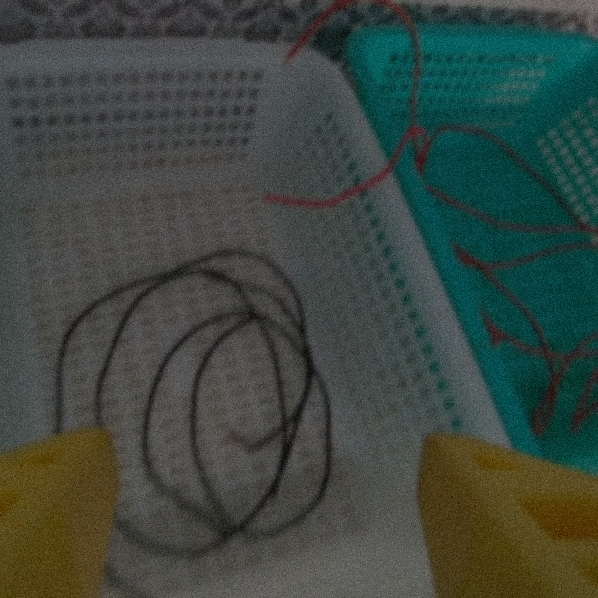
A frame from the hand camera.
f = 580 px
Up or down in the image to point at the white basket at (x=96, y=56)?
up
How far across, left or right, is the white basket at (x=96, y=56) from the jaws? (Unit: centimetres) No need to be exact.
left 10 centimeters
